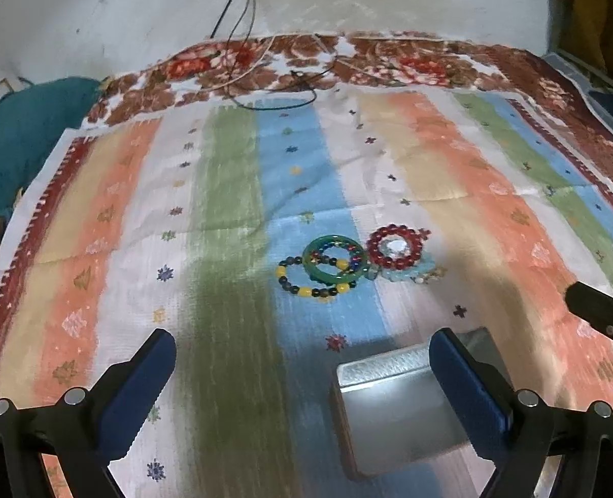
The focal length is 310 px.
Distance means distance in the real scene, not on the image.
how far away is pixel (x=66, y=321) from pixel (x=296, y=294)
29.5 centimeters

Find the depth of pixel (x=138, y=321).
30.4 centimeters

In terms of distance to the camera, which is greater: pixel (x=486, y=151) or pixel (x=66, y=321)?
pixel (x=486, y=151)

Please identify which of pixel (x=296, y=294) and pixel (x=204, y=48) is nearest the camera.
pixel (x=296, y=294)

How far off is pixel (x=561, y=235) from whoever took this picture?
37.4 centimeters

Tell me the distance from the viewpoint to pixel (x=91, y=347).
27.8 centimeters

